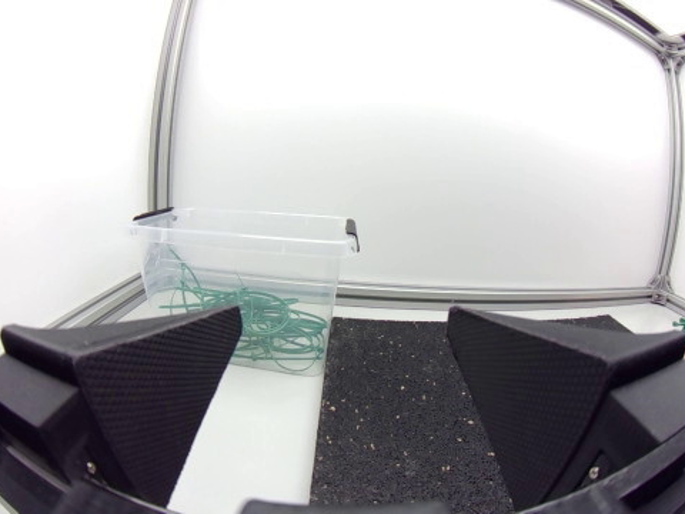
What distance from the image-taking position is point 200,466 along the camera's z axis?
0.726 ft

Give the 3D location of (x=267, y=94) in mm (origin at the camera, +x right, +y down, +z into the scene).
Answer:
(-147, -312, 560)

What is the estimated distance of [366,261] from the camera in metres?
0.64

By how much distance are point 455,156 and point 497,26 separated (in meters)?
0.32

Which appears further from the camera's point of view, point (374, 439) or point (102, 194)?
point (102, 194)

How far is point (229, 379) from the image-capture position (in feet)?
1.17

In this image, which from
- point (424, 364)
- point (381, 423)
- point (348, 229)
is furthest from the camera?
point (424, 364)

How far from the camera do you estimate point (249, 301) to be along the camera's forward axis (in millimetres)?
355

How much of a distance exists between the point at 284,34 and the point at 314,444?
2.202ft

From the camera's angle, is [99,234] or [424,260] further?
[424,260]

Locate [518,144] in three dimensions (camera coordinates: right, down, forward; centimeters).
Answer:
(36.8, -22.7, 57.2)

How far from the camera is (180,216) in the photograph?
47.6 centimetres

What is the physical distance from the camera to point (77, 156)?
346 mm

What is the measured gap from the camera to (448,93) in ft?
1.81

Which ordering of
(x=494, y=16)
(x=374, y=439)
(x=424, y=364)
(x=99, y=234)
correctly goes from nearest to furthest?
(x=374, y=439)
(x=424, y=364)
(x=99, y=234)
(x=494, y=16)

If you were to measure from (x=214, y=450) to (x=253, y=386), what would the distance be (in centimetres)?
11.0

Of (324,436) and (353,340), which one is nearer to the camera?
(324,436)

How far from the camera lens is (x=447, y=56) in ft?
1.74

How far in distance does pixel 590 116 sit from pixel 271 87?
72.6 cm

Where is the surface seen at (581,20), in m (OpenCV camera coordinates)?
(0.602, -0.572, 0.470)

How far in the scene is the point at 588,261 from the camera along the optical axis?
63.5cm

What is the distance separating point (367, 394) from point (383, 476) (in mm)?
117

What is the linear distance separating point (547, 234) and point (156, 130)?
2.828 ft
